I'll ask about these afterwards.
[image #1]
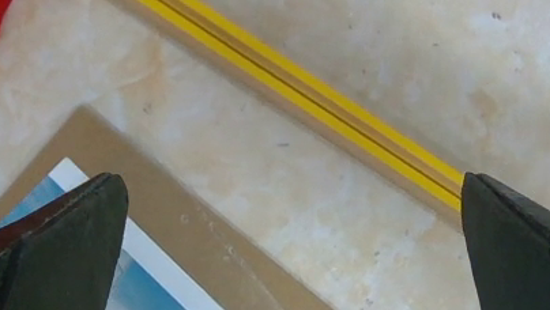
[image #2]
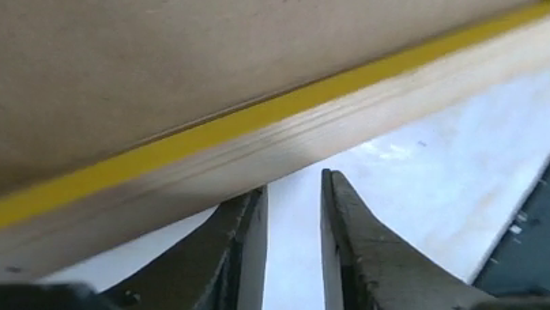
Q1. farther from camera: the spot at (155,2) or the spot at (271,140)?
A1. The spot at (271,140).

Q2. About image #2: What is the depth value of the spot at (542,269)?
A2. 273 millimeters.

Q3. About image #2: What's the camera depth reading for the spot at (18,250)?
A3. 124 millimeters.

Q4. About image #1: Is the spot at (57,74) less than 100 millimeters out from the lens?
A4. Nope.

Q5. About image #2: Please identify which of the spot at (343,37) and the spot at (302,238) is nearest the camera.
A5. The spot at (343,37).

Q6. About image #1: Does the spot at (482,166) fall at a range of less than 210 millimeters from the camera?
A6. Nope.

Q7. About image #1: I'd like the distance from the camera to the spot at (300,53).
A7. 355 millimeters.

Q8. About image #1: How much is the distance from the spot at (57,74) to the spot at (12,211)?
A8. 83 millimeters.

